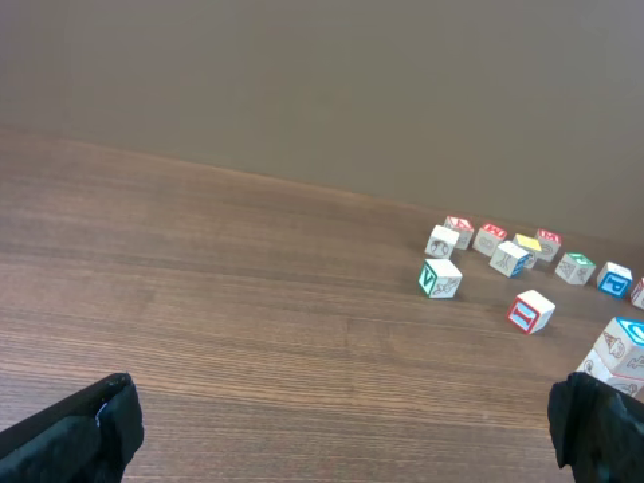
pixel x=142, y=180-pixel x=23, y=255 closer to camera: Pixel x=23, y=255.
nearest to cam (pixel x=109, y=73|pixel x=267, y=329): Pixel x=267, y=329.
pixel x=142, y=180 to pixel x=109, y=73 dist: 5.6 inches.
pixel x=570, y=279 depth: 21.0 inches.
